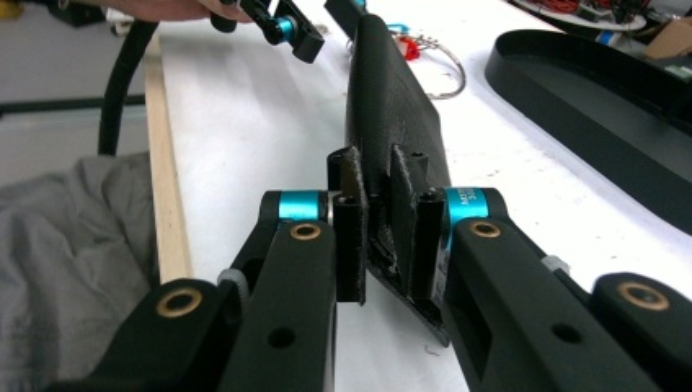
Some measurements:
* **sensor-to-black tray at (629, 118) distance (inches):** 13.0
